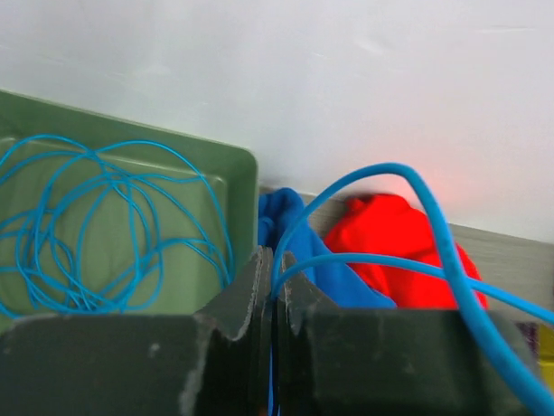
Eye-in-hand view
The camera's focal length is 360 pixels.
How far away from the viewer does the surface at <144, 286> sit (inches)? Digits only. 10.5
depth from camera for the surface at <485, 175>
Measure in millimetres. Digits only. 316
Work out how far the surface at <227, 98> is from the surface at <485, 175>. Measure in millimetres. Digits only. 244
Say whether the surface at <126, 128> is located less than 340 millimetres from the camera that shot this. yes
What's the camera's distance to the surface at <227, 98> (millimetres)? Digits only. 212
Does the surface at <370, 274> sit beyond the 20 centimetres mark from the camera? yes
